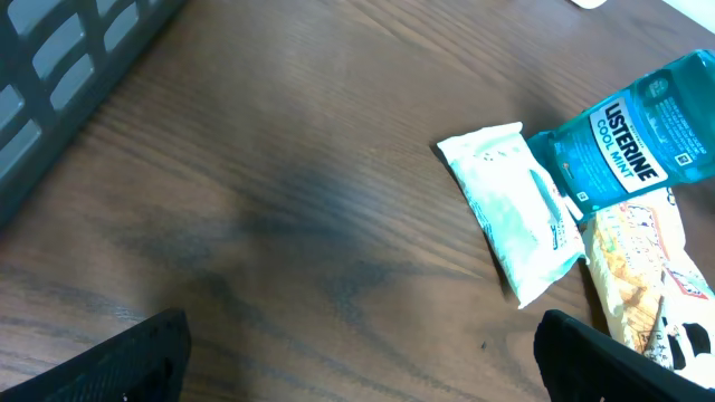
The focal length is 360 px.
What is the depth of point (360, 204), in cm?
22.9
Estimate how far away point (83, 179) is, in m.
0.173
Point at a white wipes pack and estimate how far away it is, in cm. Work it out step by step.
Position in the image: (514, 207)
Edges: (479, 130), (554, 281)
Apparent size = √((554 - 479)² + (281 - 130)²) = 169 px
Physical size ≈ 11.6 cm
Depth = focal length · physical size / apparent size = 360 · 11.6 / 169 = 24.7 cm
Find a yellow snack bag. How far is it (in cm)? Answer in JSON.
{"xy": [642, 280], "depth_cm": 26.3}
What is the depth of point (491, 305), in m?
0.242
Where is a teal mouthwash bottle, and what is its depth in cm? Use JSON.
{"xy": [631, 139], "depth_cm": 22.3}
